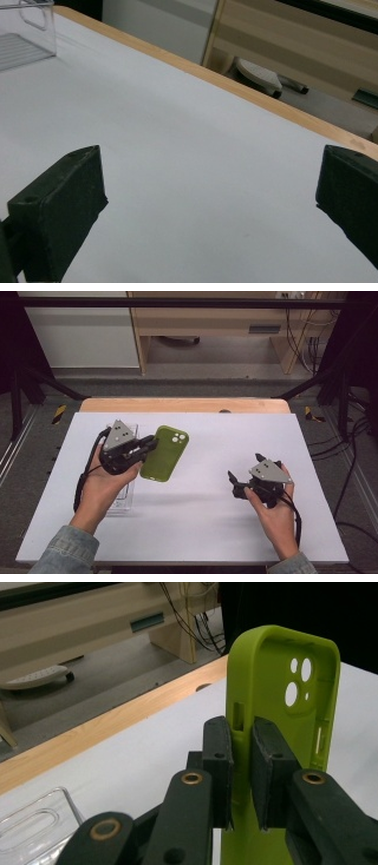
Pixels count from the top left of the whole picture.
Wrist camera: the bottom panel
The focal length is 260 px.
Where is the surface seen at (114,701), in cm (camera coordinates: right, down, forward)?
(-44.9, -13.2, 159.6)

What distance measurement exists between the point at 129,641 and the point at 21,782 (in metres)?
1.964

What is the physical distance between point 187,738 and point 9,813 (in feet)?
0.815

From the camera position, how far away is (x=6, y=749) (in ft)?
4.433

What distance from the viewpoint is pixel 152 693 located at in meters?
0.546

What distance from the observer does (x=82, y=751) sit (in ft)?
1.450

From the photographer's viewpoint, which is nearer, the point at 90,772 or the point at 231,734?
the point at 231,734

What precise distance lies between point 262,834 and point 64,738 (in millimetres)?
433

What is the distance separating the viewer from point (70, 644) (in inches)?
52.31

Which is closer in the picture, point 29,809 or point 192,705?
point 29,809

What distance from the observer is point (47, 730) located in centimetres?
146.6

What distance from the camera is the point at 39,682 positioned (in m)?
1.684

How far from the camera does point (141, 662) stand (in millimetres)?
1910

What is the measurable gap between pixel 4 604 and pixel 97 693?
2.781 ft

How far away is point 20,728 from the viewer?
150.0 cm

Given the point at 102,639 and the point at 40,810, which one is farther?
the point at 102,639

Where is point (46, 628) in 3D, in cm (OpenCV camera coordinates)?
(-65.0, -43.7, 123.3)

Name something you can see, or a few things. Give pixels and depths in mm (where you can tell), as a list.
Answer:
- tray [25,832]: 320 mm
- case [282,694]
